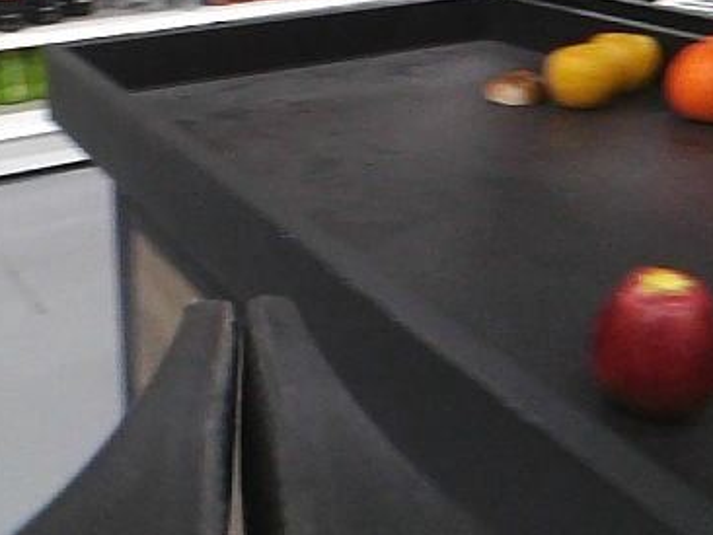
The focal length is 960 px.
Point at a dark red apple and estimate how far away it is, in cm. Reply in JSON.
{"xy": [659, 341], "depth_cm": 54.3}
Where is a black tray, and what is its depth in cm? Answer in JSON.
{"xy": [326, 162], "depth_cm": 99.7}
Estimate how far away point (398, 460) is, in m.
0.08
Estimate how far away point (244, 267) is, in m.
0.74
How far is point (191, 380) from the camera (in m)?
0.09
